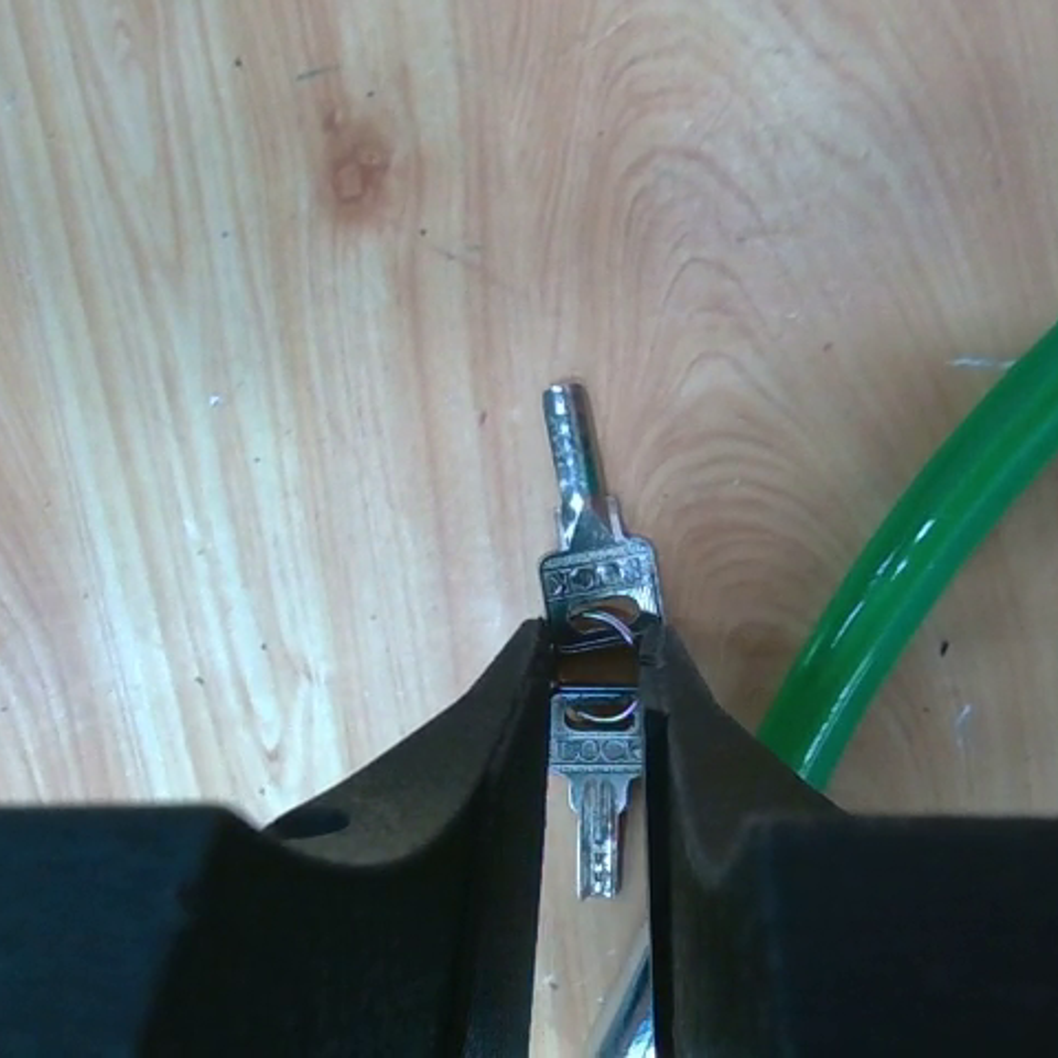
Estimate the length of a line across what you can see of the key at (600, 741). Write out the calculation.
Actual span ≈ 7.5 cm
Opposite edges: (600, 463), (600, 898)
Apparent span = 898 − 463 = 435 px
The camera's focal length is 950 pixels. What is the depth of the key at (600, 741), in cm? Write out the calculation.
Distance from the camera = focal length × actual span ÷ apparent span = 950 × 7.5 ÷ 435 = 16.4 cm
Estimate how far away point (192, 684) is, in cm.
16.9
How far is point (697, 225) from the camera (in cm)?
13.8
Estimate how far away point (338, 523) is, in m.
0.157
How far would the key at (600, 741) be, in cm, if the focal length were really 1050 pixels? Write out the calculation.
Distance from the camera = focal length × actual span ÷ apparent span = 1050 × 7.5 ÷ 435 = 18.1 cm
